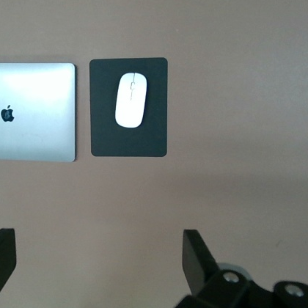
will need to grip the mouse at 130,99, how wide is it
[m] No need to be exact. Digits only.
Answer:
0.06
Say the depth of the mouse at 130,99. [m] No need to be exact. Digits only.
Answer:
0.59
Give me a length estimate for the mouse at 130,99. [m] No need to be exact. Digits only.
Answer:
0.12
